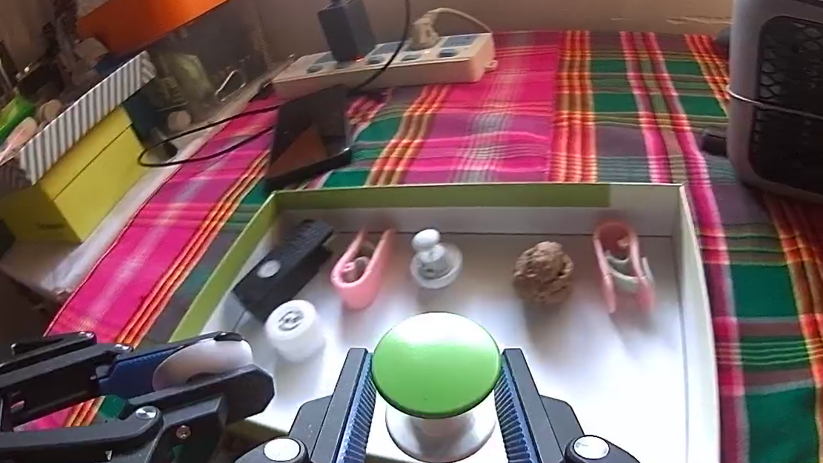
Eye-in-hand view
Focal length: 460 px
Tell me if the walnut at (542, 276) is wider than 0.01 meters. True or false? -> true
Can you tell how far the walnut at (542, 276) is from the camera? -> 7.7 inches
